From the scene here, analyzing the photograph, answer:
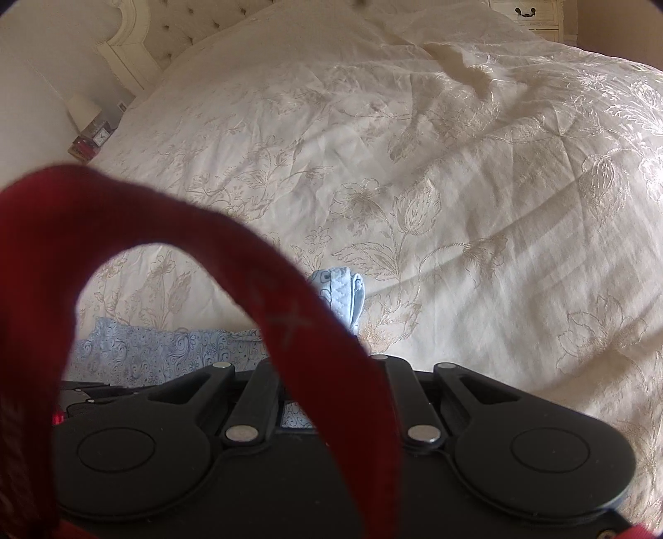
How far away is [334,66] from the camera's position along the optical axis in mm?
589

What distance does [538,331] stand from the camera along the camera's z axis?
0.201 meters

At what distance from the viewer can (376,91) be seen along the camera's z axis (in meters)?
0.454

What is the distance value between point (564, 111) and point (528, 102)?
0.065 metres

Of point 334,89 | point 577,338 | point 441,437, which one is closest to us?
point 441,437

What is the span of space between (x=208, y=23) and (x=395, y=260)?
166.8cm

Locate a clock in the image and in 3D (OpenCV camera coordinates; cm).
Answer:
[103, 134], at (-147.9, -88.9, 142.7)

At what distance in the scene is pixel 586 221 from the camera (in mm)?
182

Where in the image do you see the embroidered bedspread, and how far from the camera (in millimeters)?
(456, 186), 279 millimeters

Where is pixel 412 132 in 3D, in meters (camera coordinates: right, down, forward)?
(0.102, -0.185, 0.367)

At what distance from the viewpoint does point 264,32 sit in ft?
3.025

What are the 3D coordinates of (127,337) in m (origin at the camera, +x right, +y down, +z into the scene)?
(-0.317, 0.098, 0.392)

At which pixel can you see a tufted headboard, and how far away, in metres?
[137,54], 1.153 metres

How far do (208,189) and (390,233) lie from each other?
13.97 inches

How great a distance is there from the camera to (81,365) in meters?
0.415

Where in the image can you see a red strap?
[165,216]

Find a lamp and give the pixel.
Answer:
(83, 110)

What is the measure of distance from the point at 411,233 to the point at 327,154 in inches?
7.85

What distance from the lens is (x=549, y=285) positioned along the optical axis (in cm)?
20.0

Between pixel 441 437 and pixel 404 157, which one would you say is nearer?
pixel 441 437

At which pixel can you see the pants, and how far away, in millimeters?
(165, 353), 347 millimeters

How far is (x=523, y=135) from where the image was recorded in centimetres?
23.9

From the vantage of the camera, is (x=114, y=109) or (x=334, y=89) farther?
(x=114, y=109)
